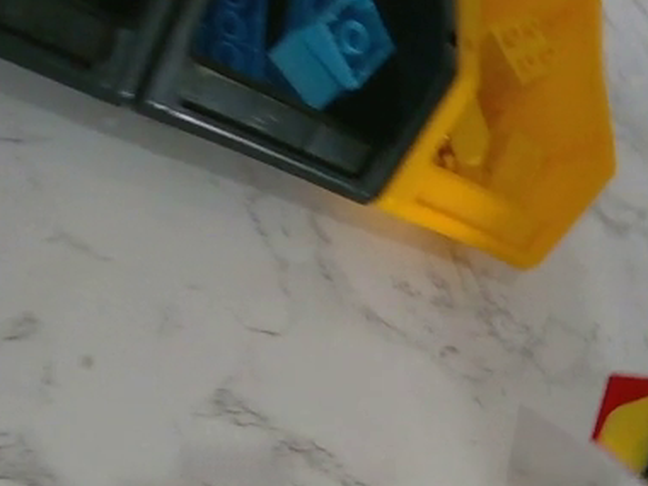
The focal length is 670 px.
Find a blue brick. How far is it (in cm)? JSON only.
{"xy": [350, 40], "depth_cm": 29.4}
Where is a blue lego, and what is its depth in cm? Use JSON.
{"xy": [236, 19], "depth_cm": 28.4}
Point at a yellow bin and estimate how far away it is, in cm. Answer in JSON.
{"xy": [509, 162], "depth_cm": 34.7}
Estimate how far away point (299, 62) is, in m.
0.286
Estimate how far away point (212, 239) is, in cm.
28.9
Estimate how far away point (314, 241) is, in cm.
32.3
